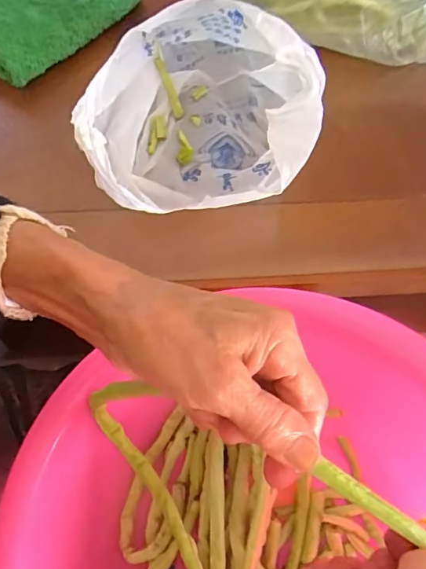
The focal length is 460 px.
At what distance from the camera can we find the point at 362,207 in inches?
16.97

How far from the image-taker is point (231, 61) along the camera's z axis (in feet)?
1.57

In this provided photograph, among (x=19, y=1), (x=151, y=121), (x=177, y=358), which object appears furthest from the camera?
(x=19, y=1)

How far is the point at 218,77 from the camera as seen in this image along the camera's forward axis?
484 mm

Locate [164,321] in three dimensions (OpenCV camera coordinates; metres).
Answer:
(-0.021, 0.016, 0.192)

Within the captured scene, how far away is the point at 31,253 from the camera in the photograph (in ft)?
0.71

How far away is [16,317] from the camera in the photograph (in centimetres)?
24.7

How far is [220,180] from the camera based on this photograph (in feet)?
1.38

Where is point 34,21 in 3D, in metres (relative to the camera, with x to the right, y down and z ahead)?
(-0.180, -0.261, 0.468)

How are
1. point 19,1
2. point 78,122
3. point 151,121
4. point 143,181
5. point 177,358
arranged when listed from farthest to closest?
point 19,1 > point 151,121 > point 143,181 > point 78,122 > point 177,358

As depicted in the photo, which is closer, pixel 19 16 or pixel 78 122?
pixel 78 122

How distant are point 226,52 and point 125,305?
371 millimetres

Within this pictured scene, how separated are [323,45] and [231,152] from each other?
176 mm

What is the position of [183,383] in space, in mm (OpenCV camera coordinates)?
(-12, 40, 187)

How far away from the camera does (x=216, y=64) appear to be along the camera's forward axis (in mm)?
483

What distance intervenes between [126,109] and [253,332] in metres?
0.29

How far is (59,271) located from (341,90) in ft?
1.51

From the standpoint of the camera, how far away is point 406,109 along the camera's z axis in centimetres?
54.0

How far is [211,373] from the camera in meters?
0.18

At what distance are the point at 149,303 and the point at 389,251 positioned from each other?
292 mm

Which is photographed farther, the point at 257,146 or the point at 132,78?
the point at 257,146

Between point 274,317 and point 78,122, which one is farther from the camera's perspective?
point 78,122

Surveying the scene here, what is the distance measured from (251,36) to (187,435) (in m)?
0.35
